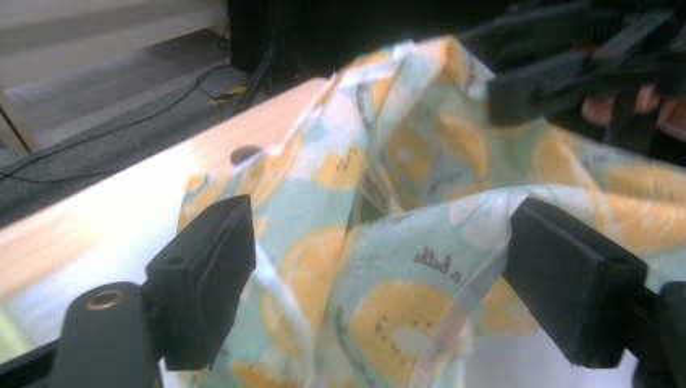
range the cloth at pixel 381,267 to the point at 165,25 - 173 cm.
farther item, the point at 165,25 vs the cloth at pixel 381,267 - The point at 165,25.
more distant: the point at 143,84 or the point at 136,188 - The point at 143,84.
the point at 7,115 camera distance - 117 cm.
the point at 293,265 depth - 11 cm.
the point at 177,149 z distance from camera - 48 cm.
